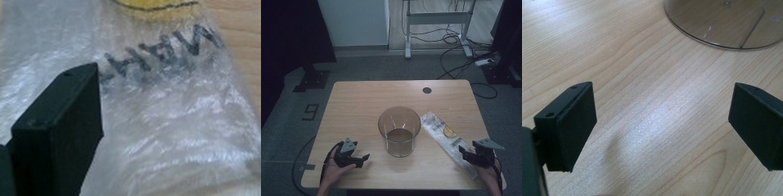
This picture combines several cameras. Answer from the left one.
Question: Check which of the spot at pixel column 53, row 148 and the spot at pixel column 236, row 36 is farther from the camera.
Answer: The spot at pixel column 236, row 36

Question: Which is closer: the spot at pixel column 47, row 94, the spot at pixel column 202, row 114?
Answer: The spot at pixel column 47, row 94

Question: What distance separates the bag at column 136, row 59 from the camera (centimetres)?
Answer: 14.3 centimetres

Question: Find the distance between the spot at pixel column 16, row 13 and the camera. Give it in centimetres.
Answer: 17.6 centimetres

Question: Camera distance of the spot at pixel column 198, row 58 (centimetres)?
Answer: 14.3 centimetres

Question: Tell me the distance from the camera to the spot at pixel column 173, row 19. Give it in centimetres.
Answer: 14.9 centimetres

Question: how far between the spot at pixel column 202, row 114 and the bag at column 136, row 59
Give it in centimetres.
Answer: 3.7 centimetres

Question: Estimate the distance that separates the spot at pixel column 53, row 148 and the spot at pixel column 47, row 94. Give it in centimetres.
Answer: 1.9 centimetres

